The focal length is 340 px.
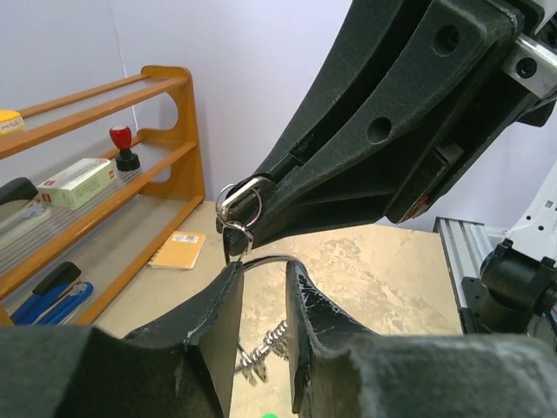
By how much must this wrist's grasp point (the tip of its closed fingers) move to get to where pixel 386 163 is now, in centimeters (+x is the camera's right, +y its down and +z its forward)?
(5.5, -4.7, 0.3)

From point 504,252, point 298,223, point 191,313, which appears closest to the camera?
point 191,313

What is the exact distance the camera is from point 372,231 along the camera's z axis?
0.73m

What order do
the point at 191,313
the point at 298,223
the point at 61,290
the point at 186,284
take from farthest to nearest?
the point at 186,284 > the point at 61,290 > the point at 298,223 > the point at 191,313

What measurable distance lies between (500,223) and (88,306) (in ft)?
2.69

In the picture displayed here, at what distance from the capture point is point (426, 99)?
106 mm

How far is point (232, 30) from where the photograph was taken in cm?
66.7

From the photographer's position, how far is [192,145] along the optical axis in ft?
2.38

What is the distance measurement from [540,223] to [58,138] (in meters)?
0.75

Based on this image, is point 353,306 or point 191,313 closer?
point 191,313

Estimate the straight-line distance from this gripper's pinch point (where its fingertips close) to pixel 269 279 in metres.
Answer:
0.46

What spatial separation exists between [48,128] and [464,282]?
0.66 m

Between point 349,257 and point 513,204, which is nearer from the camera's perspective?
point 349,257

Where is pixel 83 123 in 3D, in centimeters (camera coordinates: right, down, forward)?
(-25.7, -11.5, 43.4)

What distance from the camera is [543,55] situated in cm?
9.8

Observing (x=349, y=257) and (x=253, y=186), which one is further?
(x=349, y=257)

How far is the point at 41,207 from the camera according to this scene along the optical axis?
486 millimetres

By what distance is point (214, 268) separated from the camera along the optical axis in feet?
2.04

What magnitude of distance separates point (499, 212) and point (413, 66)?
2.454 ft

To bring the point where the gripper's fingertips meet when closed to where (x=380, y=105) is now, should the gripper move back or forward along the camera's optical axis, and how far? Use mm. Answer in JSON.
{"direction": "back", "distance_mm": 32}

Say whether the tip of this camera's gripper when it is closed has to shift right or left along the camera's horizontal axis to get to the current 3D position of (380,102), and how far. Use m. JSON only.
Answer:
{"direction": "right", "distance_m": 0.042}

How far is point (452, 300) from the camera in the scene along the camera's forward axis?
1.847 ft

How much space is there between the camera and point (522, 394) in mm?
31

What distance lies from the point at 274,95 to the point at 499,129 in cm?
63.5

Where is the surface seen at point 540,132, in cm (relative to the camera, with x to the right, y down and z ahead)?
(48.2, -14.8, 62.4)

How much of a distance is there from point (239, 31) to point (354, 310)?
0.57 m

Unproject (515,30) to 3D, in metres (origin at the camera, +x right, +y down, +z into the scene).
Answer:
(0.066, -0.052, 0.095)
